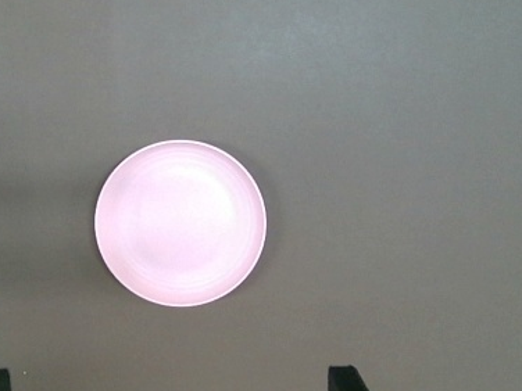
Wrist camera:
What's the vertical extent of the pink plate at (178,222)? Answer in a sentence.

It stands 1.9 centimetres high.

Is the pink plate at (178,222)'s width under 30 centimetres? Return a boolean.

True

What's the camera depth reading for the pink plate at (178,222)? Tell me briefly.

Maybe 63.4 centimetres.

